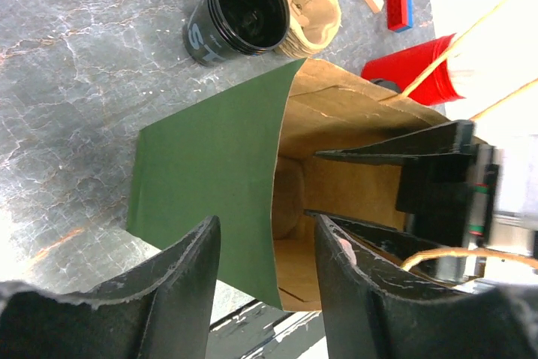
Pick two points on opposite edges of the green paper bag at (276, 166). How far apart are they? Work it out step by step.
True span ≈ 11.9 cm
Endpoints: (224, 282), (325, 61)
Span in the image = √((325 - 224)² + (282 - 61)²) = 243 px
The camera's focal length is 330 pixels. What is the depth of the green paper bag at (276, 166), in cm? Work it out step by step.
Distance from the camera = focal length × true span / span in the image = 330 × 11.9 / 243 = 16.2 cm
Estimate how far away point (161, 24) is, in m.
0.373
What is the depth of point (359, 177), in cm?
35.4
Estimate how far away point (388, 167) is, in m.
0.323
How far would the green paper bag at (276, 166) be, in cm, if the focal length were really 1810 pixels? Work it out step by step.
Distance from the camera = focal length × true span / span in the image = 1810 × 11.9 / 243 = 88.6 cm
